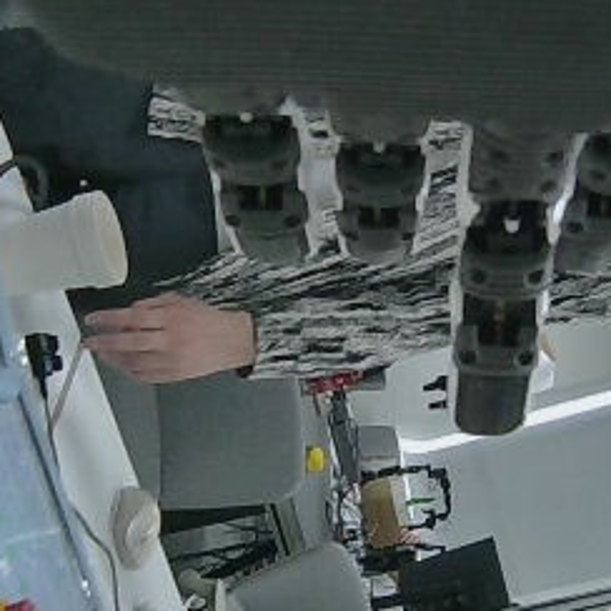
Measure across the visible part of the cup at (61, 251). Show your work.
True span ≈ 6.5 cm
Opposite edges: (58, 206), (65, 289)
Span in pixels = sqrt((65 - 58)^2 + (289 - 206)^2) = 83 px
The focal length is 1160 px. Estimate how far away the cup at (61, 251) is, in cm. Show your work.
Depth = focal length * true span / span in pixels = 1160 * 6.5 / 83 = 90.8 cm
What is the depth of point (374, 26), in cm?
8.5
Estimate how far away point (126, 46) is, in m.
0.089
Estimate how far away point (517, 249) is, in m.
0.199
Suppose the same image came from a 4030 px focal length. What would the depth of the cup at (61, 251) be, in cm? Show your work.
Depth = focal length * true span / span in pixels = 4030 * 6.5 / 83 = 315.6 cm
